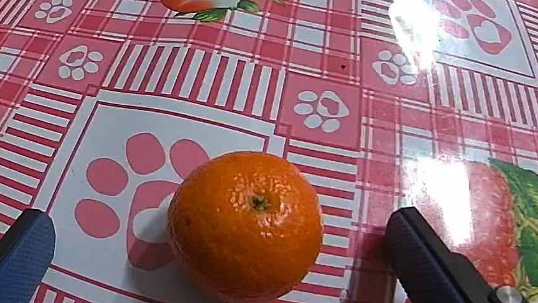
> Measured side to side, is the mandarin larger than 0.98 in? True or false?
True
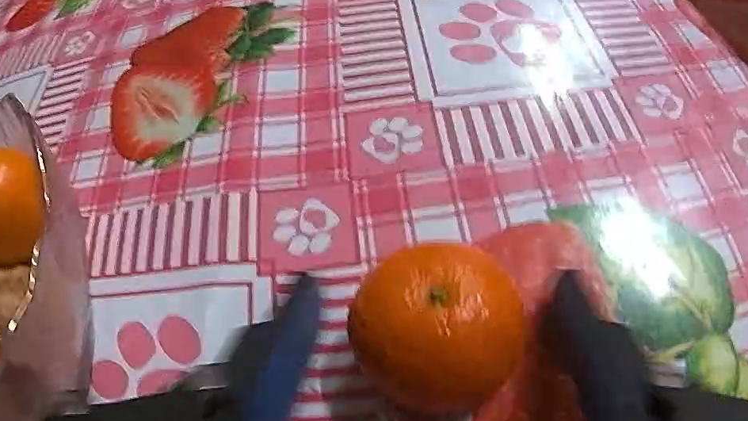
> Measured side to side, is the single orange larger than 2.9 in? True or false?
False
